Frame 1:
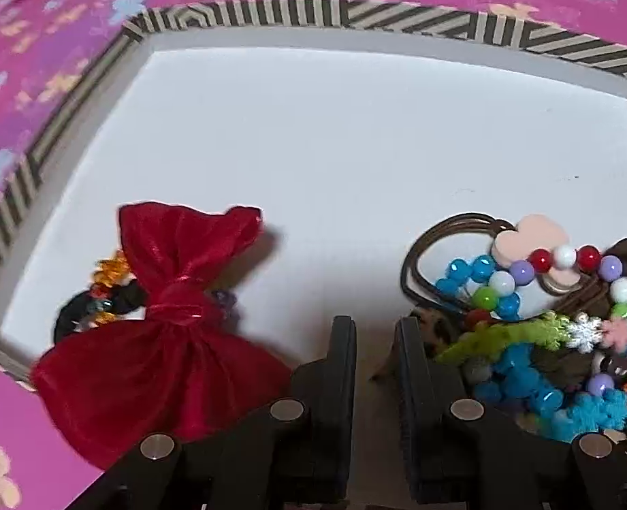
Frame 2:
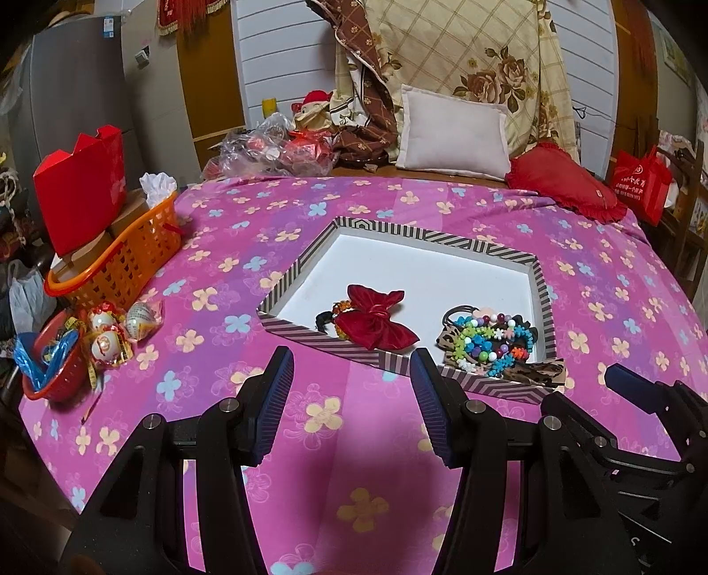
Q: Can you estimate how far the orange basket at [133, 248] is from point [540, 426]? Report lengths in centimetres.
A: 54.6 centimetres
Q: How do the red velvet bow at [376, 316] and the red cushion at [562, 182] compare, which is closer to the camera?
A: the red velvet bow
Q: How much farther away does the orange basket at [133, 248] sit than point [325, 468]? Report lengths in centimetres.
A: 16.4 centimetres
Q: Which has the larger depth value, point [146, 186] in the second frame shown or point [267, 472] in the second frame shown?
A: point [146, 186] in the second frame shown
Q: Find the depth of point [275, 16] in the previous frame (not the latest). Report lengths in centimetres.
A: 21.9 centimetres
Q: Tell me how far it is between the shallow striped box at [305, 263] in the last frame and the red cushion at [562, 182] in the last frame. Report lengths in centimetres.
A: 76.8 centimetres
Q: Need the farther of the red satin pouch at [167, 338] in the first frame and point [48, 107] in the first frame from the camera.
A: point [48, 107] in the first frame
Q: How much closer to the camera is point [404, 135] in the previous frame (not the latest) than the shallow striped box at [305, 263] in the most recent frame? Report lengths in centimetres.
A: 18.3 centimetres
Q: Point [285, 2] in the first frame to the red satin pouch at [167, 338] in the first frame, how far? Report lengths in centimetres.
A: 19.1 centimetres
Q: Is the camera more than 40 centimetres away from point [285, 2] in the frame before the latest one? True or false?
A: false
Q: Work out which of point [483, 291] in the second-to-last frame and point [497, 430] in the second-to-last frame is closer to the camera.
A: point [497, 430] in the second-to-last frame
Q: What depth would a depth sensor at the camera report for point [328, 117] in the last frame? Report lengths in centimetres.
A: 86.1 centimetres
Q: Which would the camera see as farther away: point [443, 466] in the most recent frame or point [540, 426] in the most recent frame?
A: point [443, 466] in the most recent frame
